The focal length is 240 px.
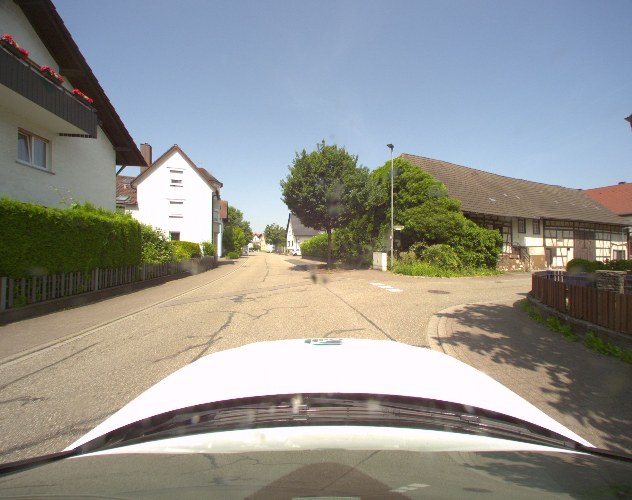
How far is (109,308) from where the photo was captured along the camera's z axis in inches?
247

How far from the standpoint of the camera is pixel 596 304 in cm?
342

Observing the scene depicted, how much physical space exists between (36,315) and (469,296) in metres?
11.7

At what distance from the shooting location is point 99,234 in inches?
281

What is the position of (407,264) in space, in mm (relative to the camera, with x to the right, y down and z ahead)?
(4998, 903, 13561)

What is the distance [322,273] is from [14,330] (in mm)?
11135

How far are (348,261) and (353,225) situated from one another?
3.30m

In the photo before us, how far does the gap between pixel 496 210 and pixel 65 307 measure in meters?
21.9

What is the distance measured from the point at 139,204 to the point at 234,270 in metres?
9.34

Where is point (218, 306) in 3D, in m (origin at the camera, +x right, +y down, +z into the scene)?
(-2.75, 1.55, 6.40)

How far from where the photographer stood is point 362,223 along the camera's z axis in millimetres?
21594

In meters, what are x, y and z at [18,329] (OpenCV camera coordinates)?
(-5.81, 1.54, 4.55)

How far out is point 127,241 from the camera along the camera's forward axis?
833 cm

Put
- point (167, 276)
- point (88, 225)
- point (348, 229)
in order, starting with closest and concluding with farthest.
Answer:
point (88, 225), point (167, 276), point (348, 229)

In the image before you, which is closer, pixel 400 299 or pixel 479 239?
pixel 400 299

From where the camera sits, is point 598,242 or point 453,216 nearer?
point 453,216

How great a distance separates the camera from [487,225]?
17.4m

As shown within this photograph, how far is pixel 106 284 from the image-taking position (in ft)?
24.8

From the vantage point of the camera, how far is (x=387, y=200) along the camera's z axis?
1966cm

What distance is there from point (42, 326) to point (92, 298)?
7.79 feet

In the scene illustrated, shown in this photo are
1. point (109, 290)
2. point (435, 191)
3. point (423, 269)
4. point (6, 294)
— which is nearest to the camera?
point (6, 294)

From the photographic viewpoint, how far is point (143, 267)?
937cm

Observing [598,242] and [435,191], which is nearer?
[435,191]
